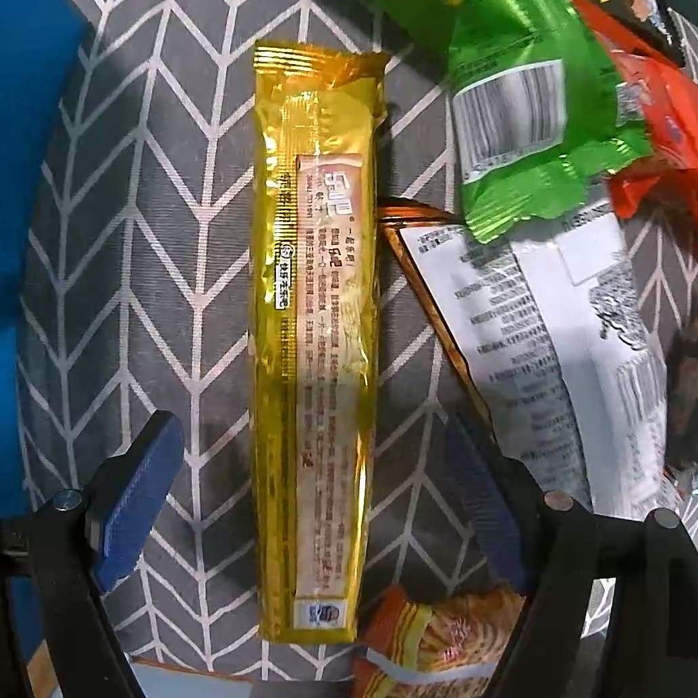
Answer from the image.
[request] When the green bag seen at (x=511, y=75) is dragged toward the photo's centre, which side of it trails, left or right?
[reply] right
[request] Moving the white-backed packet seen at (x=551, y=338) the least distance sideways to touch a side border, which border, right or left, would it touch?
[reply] right
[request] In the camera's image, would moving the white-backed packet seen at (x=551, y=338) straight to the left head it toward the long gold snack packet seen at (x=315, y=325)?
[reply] yes
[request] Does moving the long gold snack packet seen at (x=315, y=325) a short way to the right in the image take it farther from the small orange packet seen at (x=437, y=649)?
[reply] no
